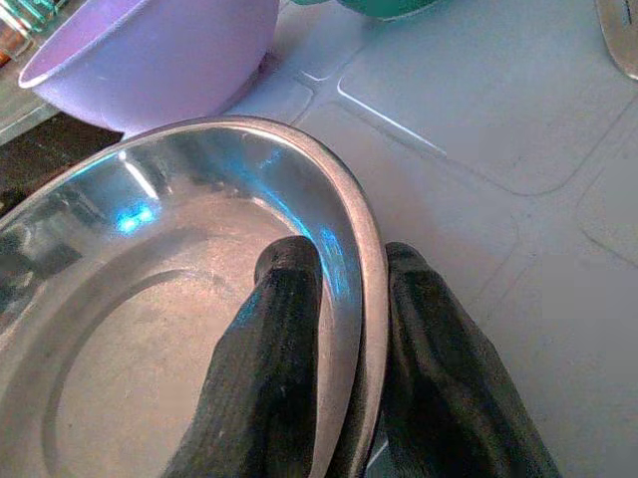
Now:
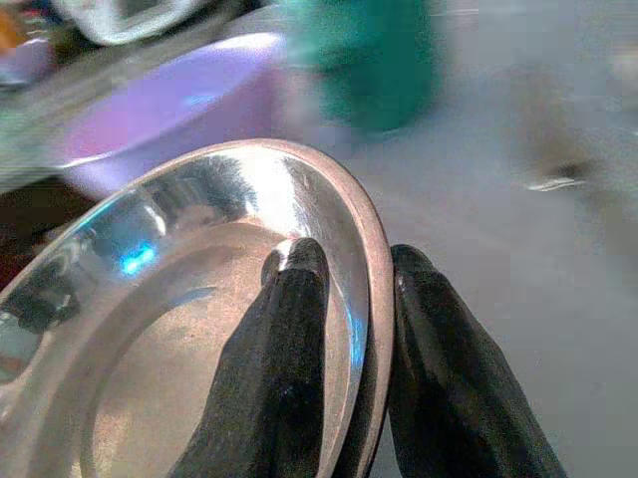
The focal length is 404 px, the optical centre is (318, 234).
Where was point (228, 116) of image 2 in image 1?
[219, 0]
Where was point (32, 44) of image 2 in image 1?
out of view
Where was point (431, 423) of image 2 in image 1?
on the gripper
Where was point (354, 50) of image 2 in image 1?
out of view
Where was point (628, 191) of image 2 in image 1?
out of view
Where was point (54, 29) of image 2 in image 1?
out of view
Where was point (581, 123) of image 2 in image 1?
out of view
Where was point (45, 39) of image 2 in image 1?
out of view
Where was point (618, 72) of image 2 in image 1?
out of view
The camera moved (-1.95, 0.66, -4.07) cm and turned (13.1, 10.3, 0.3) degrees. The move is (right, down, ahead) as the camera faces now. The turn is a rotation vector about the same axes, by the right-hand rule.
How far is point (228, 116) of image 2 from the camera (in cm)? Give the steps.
In image 1: (219, 0)
Lens distortion: small
Corrected for the turn = (219, 0) rotated by (-13.1, -10.3, -0.3) degrees = (151, 102)
Shift in x = 151 − 228 = -77 px
Pixels from centre = 151 − 318 = -167 px
Depth = (focal length × move right − pixels from centre × move ahead) / shift = (404 × (-1.95) − (-167) × (-4.07)) / (-77) = (-787.8 − 679.69) / (-77) = -1467.49 / (-77) = 19.1 cm
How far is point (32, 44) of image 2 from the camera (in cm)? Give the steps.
In image 1: out of view, so can't triangulate
Depth by eye ≈ 82.9 cm
